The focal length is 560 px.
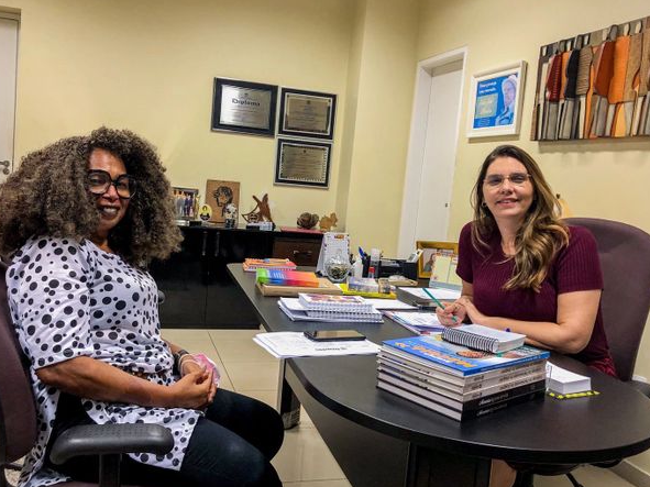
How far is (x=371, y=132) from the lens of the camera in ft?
14.8

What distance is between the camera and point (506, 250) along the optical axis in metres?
1.85

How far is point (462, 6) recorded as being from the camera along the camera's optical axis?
3949 millimetres

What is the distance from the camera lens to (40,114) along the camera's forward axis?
414cm

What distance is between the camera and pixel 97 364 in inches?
45.2

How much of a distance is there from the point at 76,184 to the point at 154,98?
333cm

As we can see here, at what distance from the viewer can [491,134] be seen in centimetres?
353

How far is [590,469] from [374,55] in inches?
129

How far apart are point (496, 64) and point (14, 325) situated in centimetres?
324

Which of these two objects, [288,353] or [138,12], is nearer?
[288,353]

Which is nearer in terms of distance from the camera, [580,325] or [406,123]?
[580,325]

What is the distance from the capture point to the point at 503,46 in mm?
3496

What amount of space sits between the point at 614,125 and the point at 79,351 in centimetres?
244

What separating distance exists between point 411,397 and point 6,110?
434cm

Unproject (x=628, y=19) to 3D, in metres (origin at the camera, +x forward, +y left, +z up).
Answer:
(2.57, -1.38, 1.02)

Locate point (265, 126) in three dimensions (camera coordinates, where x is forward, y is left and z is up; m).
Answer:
(4.57, 0.49, 0.95)

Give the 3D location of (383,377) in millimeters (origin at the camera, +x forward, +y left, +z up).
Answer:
(1137, -118, -272)

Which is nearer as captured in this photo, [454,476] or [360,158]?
[454,476]

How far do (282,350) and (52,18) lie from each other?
12.5 feet

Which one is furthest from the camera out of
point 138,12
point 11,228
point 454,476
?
point 138,12

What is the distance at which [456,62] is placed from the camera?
164 inches

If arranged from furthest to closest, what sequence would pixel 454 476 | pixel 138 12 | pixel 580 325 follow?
pixel 138 12, pixel 580 325, pixel 454 476

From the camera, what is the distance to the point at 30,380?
1.12 metres
